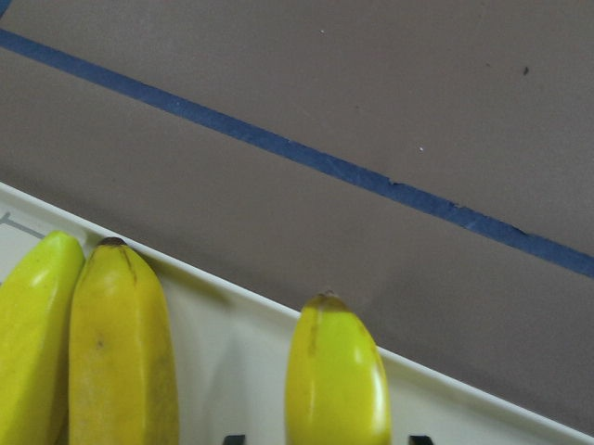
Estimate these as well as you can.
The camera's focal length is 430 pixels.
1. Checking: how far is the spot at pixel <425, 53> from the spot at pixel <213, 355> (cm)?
18.2 centimetres
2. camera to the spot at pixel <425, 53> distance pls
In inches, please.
8.8 inches
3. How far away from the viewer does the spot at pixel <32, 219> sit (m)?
0.208 metres
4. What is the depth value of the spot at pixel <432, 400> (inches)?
7.2 inches
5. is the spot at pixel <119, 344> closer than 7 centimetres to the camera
no
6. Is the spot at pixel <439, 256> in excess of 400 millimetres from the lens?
no
